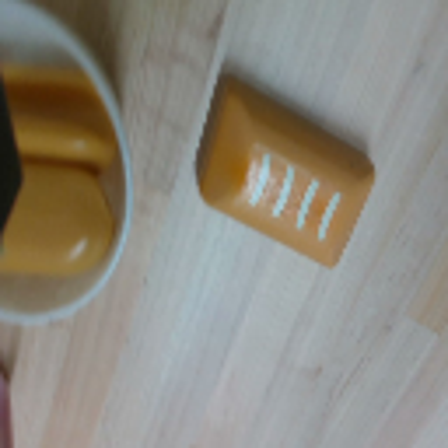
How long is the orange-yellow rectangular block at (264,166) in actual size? 85 mm
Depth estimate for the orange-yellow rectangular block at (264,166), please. 225 mm
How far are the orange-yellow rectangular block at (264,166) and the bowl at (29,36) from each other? 126 mm
